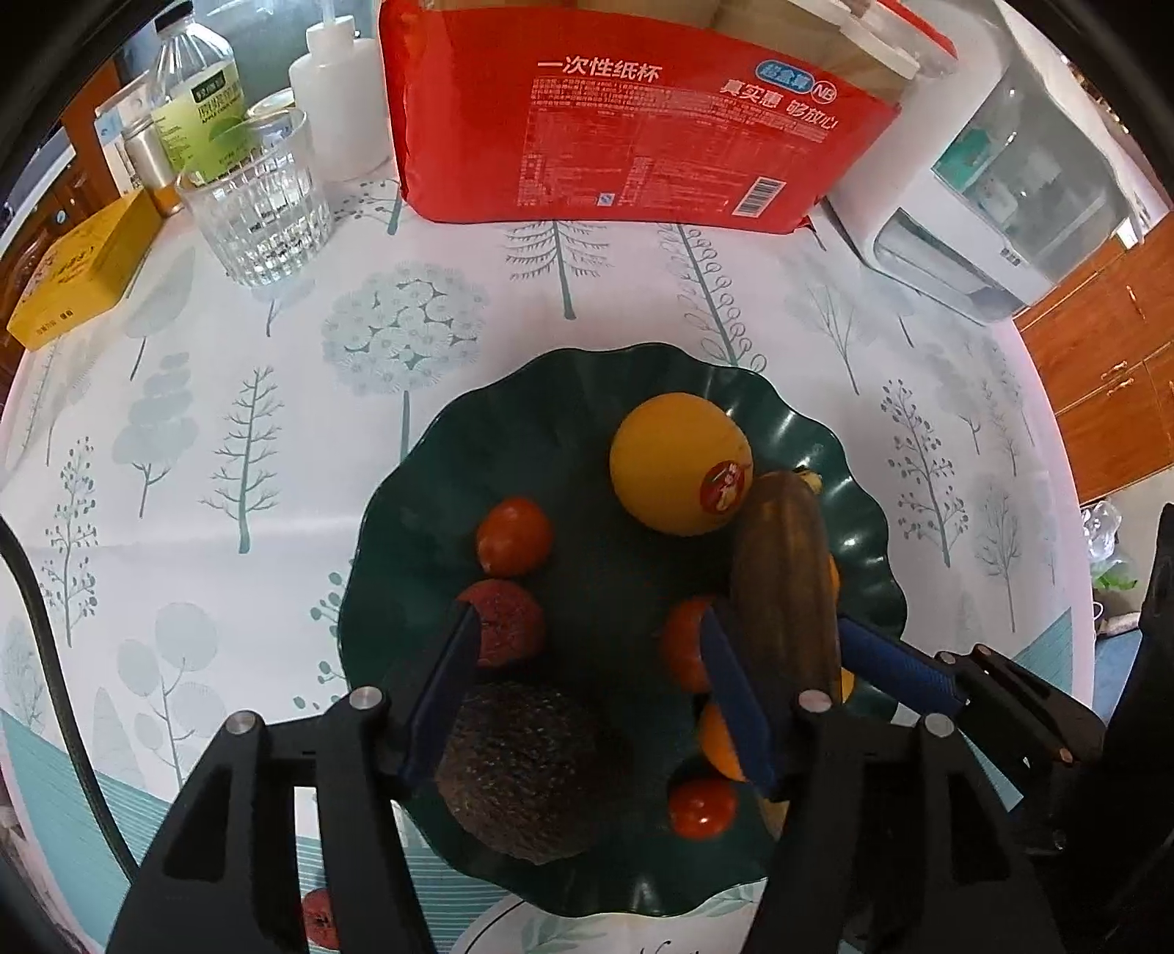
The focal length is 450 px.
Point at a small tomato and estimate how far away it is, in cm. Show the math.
Location: (514, 536)
Edge pixels: (480, 564), (545, 515)
Size in pixels = sqrt((545 - 480)^2 + (564 - 515)^2) = 81 px
Actual size: about 3.0 cm
Depth = focal length * actual size / size in pixels = 450 * 3.0 / 81 = 16.7 cm
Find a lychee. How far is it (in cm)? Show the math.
Location: (503, 624)
Edge pixels: (492, 579), (517, 661)
Size in pixels = sqrt((517 - 492)^2 + (661 - 579)^2) = 86 px
Actual size: about 3.0 cm
Depth = focal length * actual size / size in pixels = 450 * 3.0 / 86 = 15.7 cm
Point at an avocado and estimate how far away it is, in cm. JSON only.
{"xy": [529, 778], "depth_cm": 10.6}
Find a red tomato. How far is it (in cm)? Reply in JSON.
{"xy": [683, 646], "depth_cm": 15.5}
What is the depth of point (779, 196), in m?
0.23
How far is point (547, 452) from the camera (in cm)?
18.4
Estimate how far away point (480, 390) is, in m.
0.17
